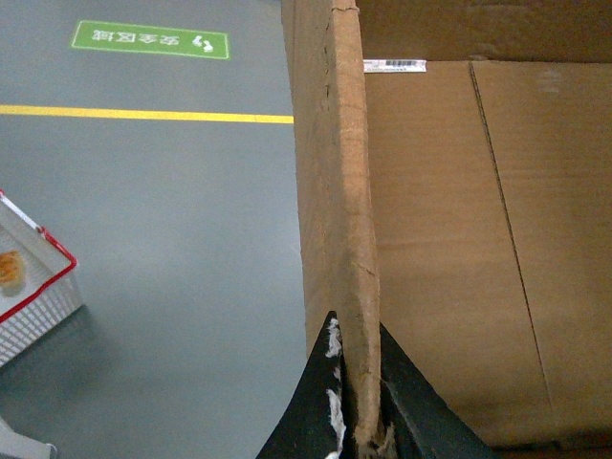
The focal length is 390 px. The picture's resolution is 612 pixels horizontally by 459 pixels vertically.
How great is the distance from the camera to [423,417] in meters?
0.064

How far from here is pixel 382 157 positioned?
0.294m

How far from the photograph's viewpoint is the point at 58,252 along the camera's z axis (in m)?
0.976

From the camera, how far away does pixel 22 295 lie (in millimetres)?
1049

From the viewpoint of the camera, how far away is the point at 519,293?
27.0 cm

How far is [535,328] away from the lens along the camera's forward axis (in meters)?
0.263

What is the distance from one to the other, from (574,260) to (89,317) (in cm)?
118.4

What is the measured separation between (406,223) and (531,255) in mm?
93

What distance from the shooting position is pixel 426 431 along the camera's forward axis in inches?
2.44

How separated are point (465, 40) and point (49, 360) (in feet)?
3.918

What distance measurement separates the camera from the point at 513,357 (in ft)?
0.836

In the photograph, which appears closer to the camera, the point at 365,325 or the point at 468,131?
the point at 365,325

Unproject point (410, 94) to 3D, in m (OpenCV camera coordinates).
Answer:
(0.075, -0.116, 0.311)

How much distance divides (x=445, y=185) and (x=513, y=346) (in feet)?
0.403

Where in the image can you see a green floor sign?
(151, 40)

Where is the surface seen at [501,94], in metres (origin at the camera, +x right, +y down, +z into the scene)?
(0.152, -0.120, 0.320)

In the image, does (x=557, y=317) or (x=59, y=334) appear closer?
(x=557, y=317)

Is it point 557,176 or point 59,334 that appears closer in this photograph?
point 557,176
